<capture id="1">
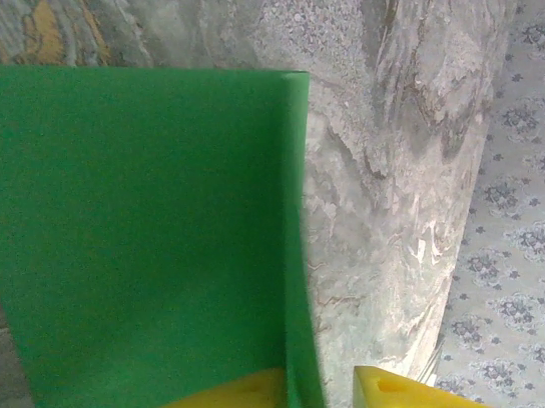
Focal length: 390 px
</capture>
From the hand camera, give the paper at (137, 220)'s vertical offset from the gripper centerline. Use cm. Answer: That's 3.7 cm up, gripper frame.
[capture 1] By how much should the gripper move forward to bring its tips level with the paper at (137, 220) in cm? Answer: It's 1.3 cm.
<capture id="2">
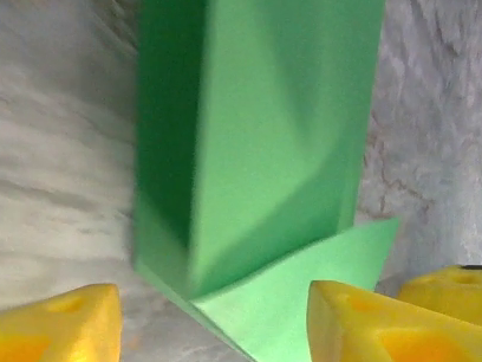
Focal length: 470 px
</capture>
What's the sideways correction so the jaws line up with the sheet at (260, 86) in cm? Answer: Just about 1.1 cm right.
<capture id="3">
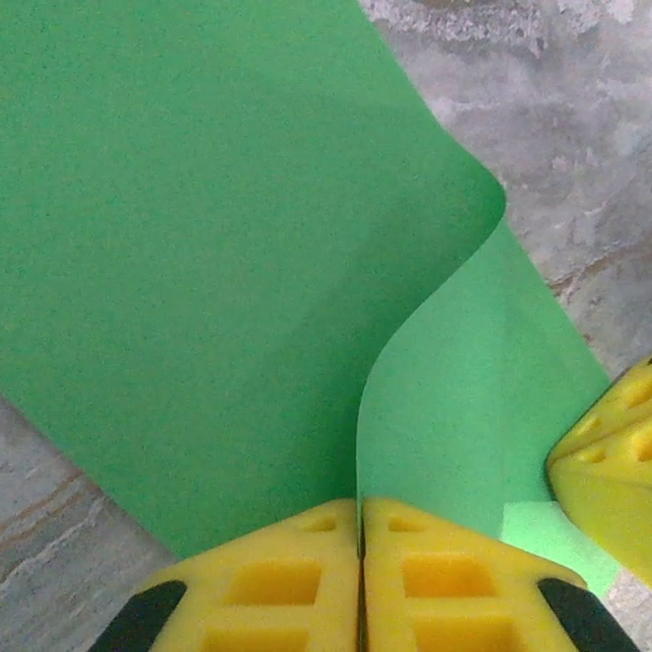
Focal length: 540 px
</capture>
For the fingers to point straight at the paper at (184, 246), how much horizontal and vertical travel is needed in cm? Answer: Move the gripper 3.1 cm left and 4.4 cm up.
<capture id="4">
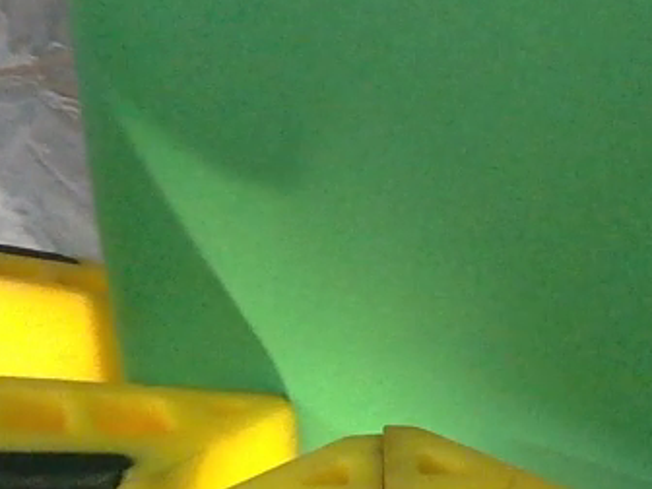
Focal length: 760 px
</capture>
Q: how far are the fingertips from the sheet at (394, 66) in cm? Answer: The gap is 5.2 cm.
